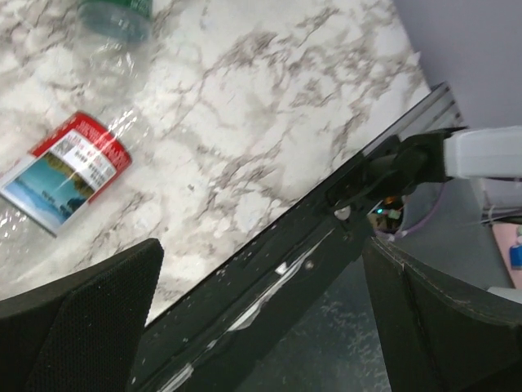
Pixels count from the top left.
What's the sideways correction so the jaws line up with the red-and-white label at pixel x=58, y=179? 6.4 inches to the left
From the fingertips, how far forward (along the gripper axis) is the red-and-white label at pixel x=58, y=179? Roughly 4.2 inches
